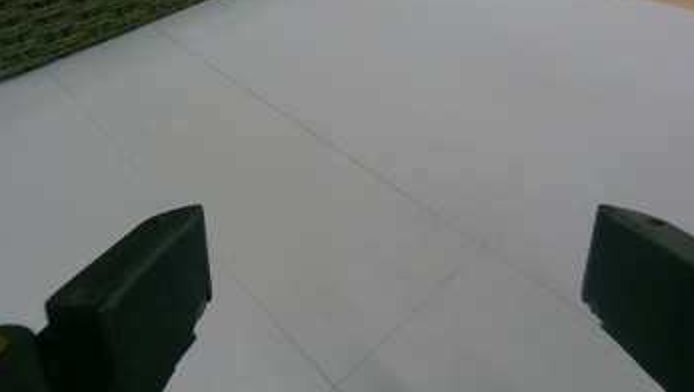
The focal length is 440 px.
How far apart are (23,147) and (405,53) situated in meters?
0.27

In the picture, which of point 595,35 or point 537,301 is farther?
point 595,35

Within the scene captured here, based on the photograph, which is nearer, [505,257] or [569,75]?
[505,257]

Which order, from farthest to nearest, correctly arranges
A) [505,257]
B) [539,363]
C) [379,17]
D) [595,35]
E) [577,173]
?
[379,17]
[595,35]
[577,173]
[505,257]
[539,363]

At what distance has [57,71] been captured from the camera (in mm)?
345

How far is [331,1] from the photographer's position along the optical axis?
395 mm

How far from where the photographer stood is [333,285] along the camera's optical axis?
197 millimetres

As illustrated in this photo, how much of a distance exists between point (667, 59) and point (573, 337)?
0.23 metres

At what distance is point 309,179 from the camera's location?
244 millimetres

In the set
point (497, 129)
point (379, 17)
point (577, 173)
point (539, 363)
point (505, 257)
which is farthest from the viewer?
point (379, 17)

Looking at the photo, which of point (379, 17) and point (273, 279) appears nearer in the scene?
point (273, 279)

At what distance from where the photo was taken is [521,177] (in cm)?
23.1

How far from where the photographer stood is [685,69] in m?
0.28

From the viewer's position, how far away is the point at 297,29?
36.5 centimetres

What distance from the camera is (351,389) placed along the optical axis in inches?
6.49

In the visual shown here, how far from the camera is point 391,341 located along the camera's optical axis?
0.18m

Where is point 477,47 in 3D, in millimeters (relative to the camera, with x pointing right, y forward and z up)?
(97, 324, 112)

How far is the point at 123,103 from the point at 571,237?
297 millimetres

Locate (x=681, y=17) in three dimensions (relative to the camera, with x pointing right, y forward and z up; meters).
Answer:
(0.258, 0.329, 0.138)

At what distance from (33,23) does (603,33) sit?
1.419 ft

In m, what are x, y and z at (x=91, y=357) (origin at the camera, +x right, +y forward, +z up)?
(-0.037, 0.063, -0.023)

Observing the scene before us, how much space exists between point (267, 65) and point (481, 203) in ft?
0.65
